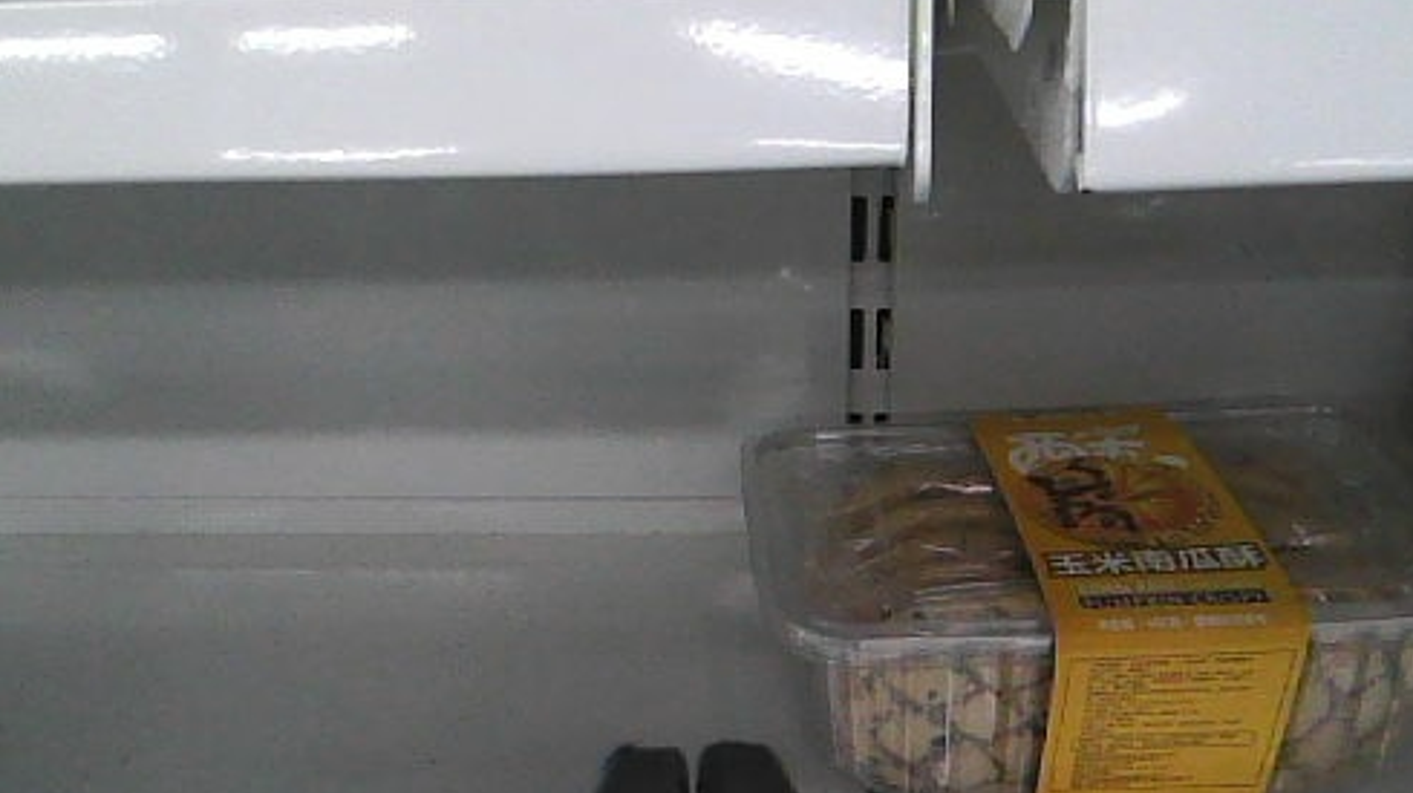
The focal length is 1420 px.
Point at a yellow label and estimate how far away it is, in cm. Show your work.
Pixel: (1180, 612)
Edge pixels: (1054, 623), (1291, 588)
Size in pixels = √((1291 - 1054)² + (623 - 588)²) = 240 px
Actual size ≈ 7.0 cm
Depth = focal length × actual size / size in pixels = 1420 × 7.0 / 240 = 41.4 cm
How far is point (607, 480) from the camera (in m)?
0.644
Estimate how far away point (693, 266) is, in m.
0.594
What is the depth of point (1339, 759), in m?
0.448
